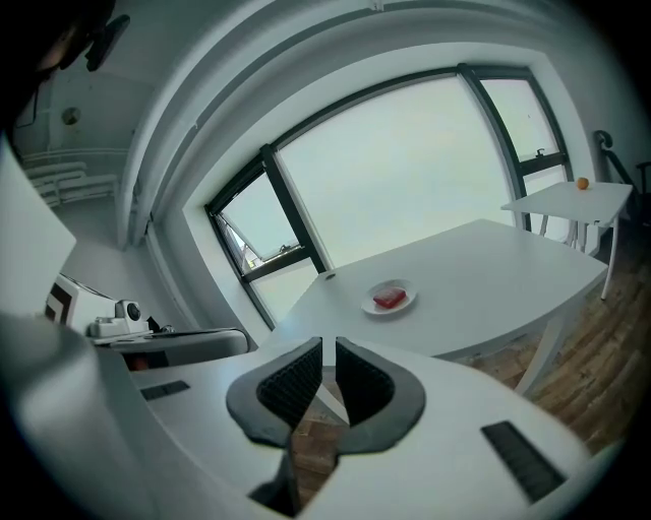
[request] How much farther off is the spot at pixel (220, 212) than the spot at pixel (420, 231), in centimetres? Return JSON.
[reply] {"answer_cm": 40.1}
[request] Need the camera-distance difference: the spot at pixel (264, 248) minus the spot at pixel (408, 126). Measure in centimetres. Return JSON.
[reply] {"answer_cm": 91.5}
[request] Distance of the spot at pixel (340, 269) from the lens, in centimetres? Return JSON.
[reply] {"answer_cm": 81.2}
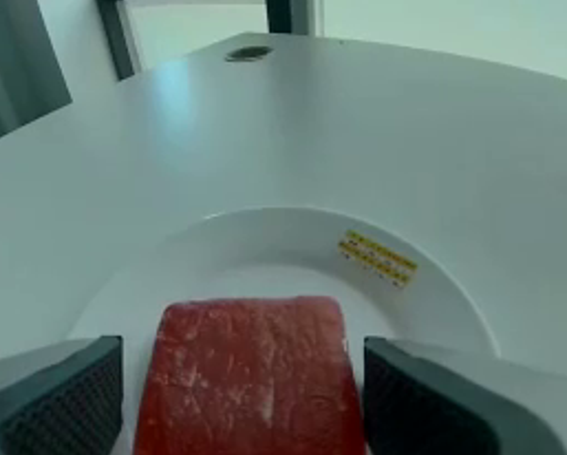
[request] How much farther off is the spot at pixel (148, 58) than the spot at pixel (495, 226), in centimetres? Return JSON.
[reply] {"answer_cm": 109.4}
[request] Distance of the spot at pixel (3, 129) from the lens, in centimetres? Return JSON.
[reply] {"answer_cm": 135.0}
